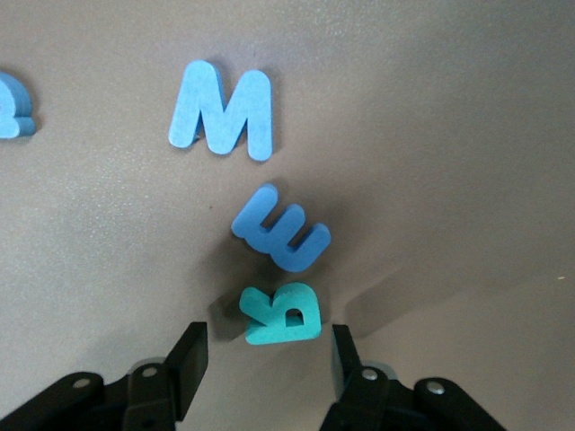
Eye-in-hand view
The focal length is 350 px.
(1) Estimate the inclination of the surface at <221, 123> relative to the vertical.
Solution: 89 deg
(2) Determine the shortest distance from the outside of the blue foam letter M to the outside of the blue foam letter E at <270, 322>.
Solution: 55 mm
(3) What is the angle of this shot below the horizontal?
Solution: 73 deg
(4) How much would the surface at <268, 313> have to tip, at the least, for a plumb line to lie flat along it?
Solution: 87 deg
